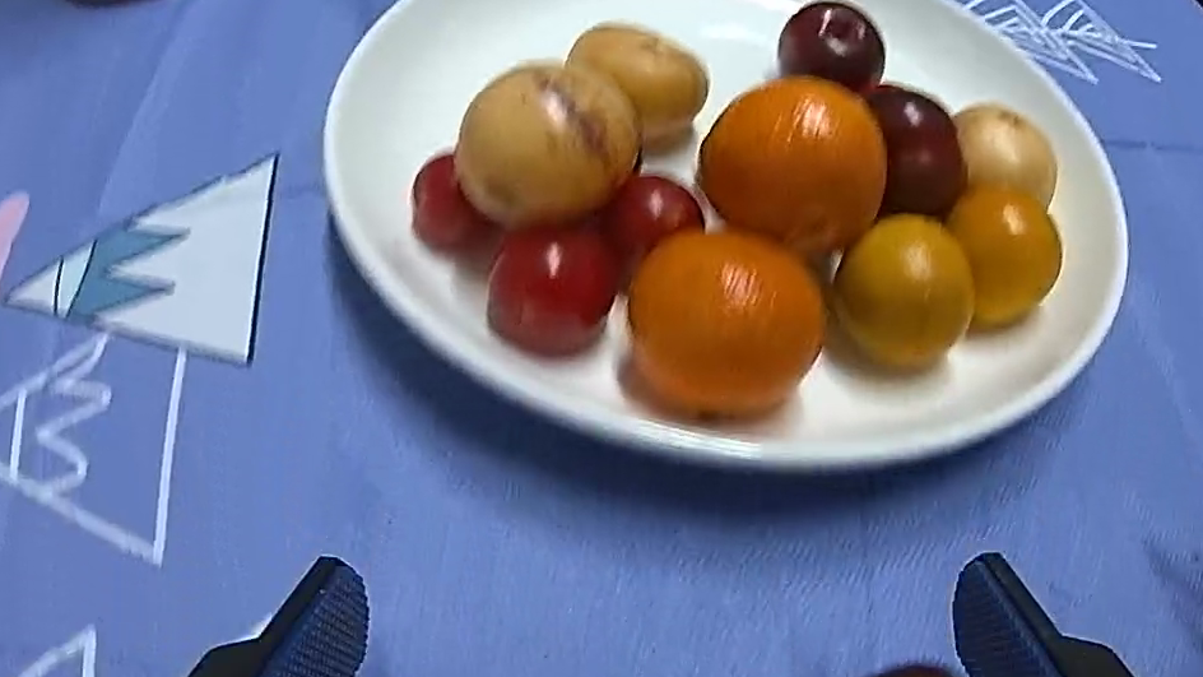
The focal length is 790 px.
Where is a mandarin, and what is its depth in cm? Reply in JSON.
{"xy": [725, 311], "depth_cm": 16.9}
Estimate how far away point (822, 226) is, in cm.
18.7
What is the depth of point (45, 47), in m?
0.293
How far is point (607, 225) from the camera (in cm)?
19.5
